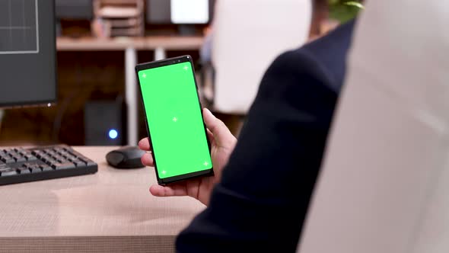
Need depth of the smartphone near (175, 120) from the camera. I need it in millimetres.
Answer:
1375mm
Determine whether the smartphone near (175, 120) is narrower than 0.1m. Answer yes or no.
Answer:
yes
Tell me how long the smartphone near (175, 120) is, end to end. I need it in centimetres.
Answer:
15.5cm
